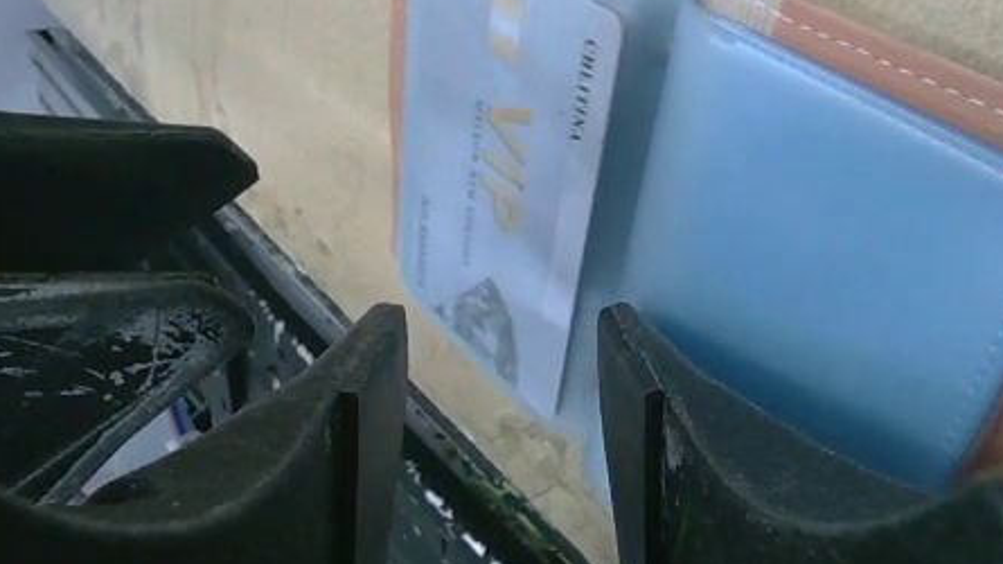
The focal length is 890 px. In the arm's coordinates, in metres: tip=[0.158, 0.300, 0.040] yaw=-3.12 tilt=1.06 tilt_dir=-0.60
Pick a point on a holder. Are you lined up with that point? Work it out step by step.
Holder: pixel (877, 262)
Going straight down, the gripper lands at: (576, 299)
Error right in the picture ≈ 0.056 m
Error up in the picture ≈ 0.025 m
Picture right, in the arm's axes = (cos(yaw), sin(yaw)) = (cos(-3.12), sin(-3.12)) = (-1.000, -0.022)
Picture up, in the arm's axes = (-sin(yaw), cos(yaw)) = (0.022, -1.000)
Move = error right × picture right + error up × picture up = 0.056 × (-1.000, -0.022) + 0.025 × (0.022, -1.000) = (-0.055, -0.026) m
Target = tip + move = (0.158, 0.300) + (-0.055, -0.026) = (0.103, 0.274) m
Length of the move = √((-0.055)² + (-0.026)²) = 0.061 m
Lined up (within 0.02 m)? 0.061 ≥ 0.02, so no
